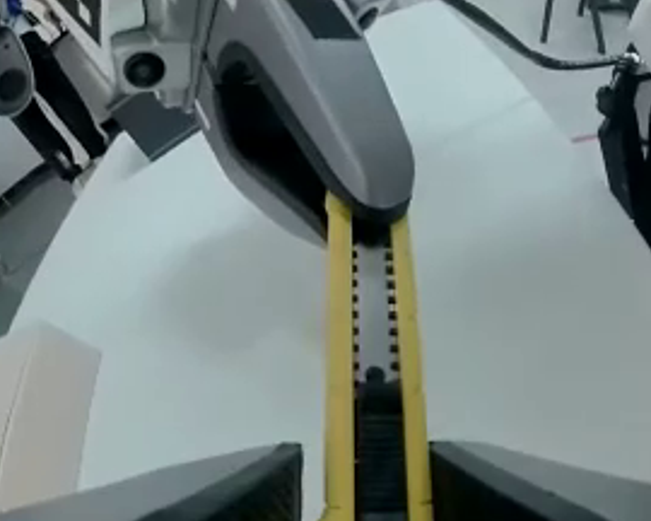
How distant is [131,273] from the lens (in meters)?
0.32

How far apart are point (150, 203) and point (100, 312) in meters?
0.14

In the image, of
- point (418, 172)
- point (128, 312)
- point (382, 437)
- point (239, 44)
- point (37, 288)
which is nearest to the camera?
point (382, 437)

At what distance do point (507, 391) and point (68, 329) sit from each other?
0.37 meters

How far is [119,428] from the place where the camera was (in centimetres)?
22.0

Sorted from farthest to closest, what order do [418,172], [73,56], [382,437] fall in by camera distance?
[73,56] → [418,172] → [382,437]

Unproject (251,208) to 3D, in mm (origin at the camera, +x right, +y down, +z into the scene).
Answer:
(-61, -43, 300)

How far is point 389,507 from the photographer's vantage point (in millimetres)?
84

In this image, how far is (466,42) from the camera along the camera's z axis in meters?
0.34

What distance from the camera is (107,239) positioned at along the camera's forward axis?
1.259ft

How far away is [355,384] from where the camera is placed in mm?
98

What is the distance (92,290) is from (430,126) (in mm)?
350

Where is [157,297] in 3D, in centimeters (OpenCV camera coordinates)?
(-13.6, 3.0, 28.2)

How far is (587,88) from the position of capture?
1271mm

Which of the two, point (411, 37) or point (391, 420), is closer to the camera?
point (391, 420)

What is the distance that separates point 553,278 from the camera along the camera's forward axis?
0.533 ft

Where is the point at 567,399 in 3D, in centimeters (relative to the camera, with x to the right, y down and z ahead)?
(10.2, 6.0, 12.9)

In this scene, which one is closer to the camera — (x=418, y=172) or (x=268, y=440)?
(x=268, y=440)

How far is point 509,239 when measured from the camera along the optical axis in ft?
0.61

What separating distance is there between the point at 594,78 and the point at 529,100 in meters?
1.63

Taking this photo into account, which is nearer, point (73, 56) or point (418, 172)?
point (418, 172)

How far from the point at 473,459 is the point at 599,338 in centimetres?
10.4

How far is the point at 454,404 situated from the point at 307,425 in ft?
0.24
